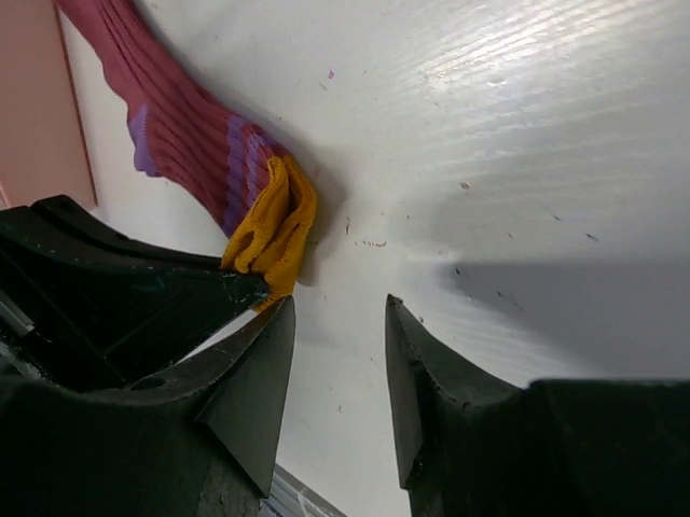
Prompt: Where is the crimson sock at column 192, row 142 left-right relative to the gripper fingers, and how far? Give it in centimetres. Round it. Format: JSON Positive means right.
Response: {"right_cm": -9}

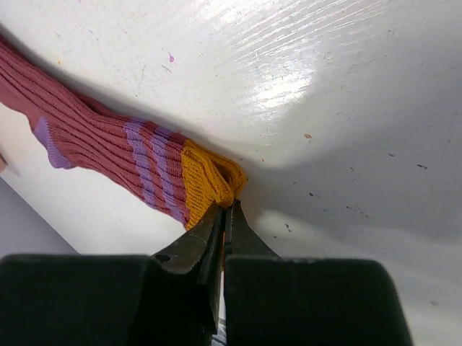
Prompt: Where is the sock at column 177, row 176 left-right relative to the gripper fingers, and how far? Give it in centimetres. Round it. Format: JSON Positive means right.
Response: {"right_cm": -3}

